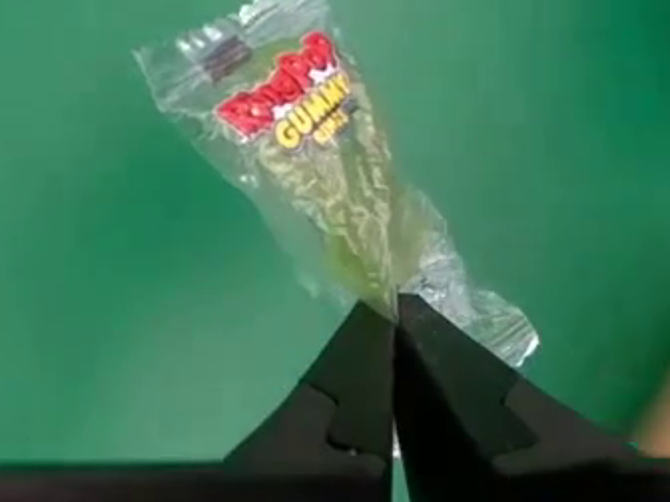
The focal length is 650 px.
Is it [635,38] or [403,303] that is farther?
[635,38]

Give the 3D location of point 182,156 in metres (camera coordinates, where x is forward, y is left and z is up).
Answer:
(0.165, 0.039, 0.024)

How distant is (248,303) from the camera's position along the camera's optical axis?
177mm

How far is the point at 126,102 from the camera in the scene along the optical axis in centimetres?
15.9

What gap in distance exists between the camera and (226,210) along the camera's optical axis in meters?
0.17

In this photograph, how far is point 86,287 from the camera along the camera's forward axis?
0.542 feet

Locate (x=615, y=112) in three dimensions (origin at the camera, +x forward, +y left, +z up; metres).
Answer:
(0.197, -0.085, 0.042)

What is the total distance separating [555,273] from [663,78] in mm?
69

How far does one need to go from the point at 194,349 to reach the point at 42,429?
0.04 m

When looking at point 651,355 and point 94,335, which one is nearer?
point 94,335

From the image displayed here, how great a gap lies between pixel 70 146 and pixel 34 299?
40mm

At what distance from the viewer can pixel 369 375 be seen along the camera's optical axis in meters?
0.08

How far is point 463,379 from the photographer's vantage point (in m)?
0.07

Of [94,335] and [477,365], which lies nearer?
[477,365]

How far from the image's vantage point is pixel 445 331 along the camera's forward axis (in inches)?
3.53

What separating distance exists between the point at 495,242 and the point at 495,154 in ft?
0.09

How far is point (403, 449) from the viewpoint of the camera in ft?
0.29
